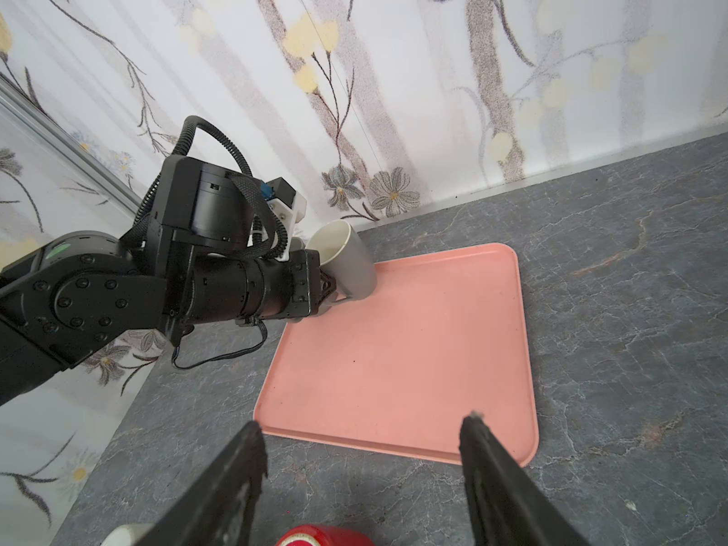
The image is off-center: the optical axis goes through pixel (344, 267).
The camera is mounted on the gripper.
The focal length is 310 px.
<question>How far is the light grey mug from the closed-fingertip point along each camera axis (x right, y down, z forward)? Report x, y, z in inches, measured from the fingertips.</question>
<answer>(-0.7, -2.2, 13.0)</answer>
